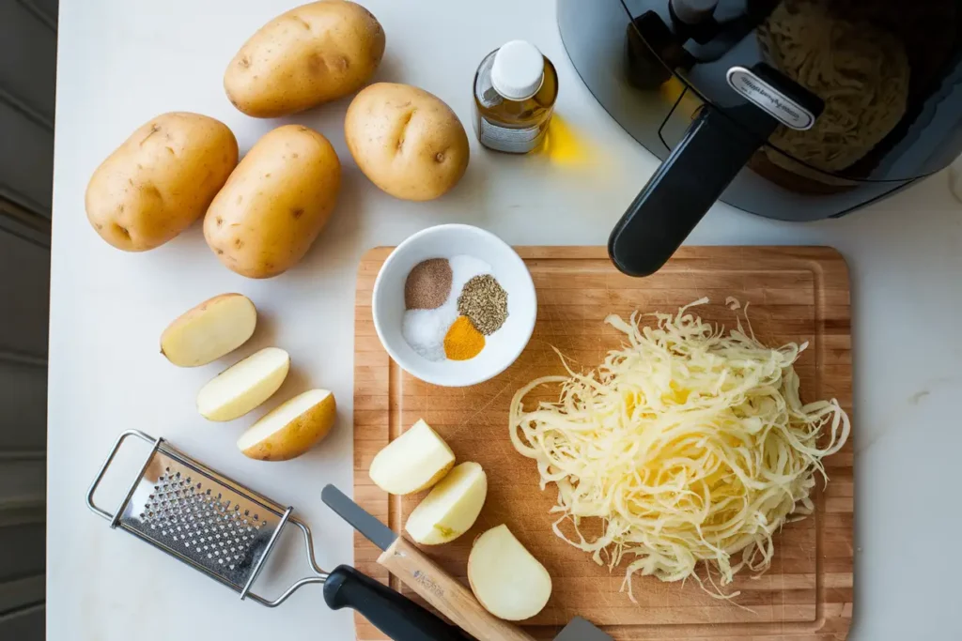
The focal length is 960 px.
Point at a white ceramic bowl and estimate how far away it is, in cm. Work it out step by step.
Position in the image: (494, 343)
Edge pixels: (383, 266), (527, 343)
Span in pixels = sqrt((527 - 383)**2 + (343 - 266)**2) = 163 px
Physical span ~ 10.0 cm
Distance = focal length * physical span / span in pixels = 960 * 10.0 / 163 = 58.9 cm
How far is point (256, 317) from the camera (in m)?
0.630
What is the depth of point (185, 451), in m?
0.635
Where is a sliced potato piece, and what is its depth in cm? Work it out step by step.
Position in the image: (290, 427)
Edge pixels: (243, 453), (334, 403)
Span in pixels = sqrt((334 - 243)**2 + (453 - 403)**2) = 104 px
Physical span ~ 6.6 cm
Distance = focal length * physical span / span in pixels = 960 * 6.6 / 104 = 60.9 cm
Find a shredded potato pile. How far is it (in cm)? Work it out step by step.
Position in the image: (680, 449)
Edge pixels: (524, 454), (845, 440)
Span in pixels = sqrt((845 - 524)**2 + (454 - 440)**2) = 321 px
Physical span ~ 20.0 cm
Distance = focal length * physical span / span in pixels = 960 * 20.0 / 321 = 59.8 cm
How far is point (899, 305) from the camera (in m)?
0.648
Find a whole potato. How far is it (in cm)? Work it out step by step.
Position in the image: (273, 202)
Edge pixels: (229, 267), (319, 134)
Span in pixels = sqrt((319 - 229)**2 + (267 - 134)**2) = 161 px
Physical span ~ 9.8 cm
Distance = focal length * physical span / span in pixels = 960 * 9.8 / 161 = 58.4 cm
